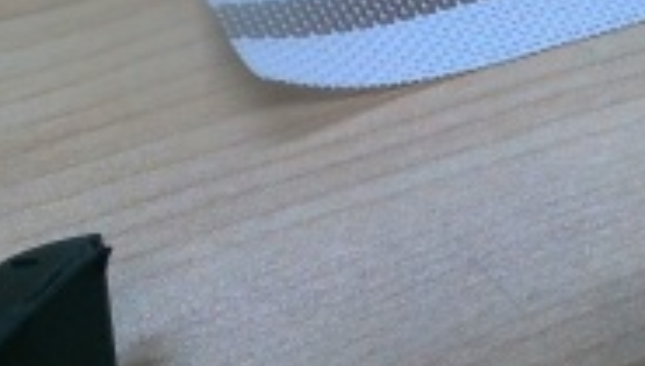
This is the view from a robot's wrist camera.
- depth of the spot at pixel (549, 78)
- Roughly 13.0 cm.
- Give me the range from the camera to the spot at pixel (475, 144).
- Close to 12.3 cm.
- What's the z-distance of the spot at pixel (245, 127) from the camera?
- 12.5 cm, roughly.
- What is the true 3D distance from the spot at pixel (214, 228) to the spot at pixel (549, 78)?
- Looks like 6.2 cm.
- The spot at pixel (336, 40) to the spot at pixel (475, 144), how far?
- roughly 3.0 cm
- depth of the spot at pixel (590, 54)
- About 13.3 cm.
- What depth does the camera see the spot at pixel (336, 40) at?
- 13.2 cm.
- camera to the spot at pixel (479, 85) distance pls
- That's 12.9 cm.
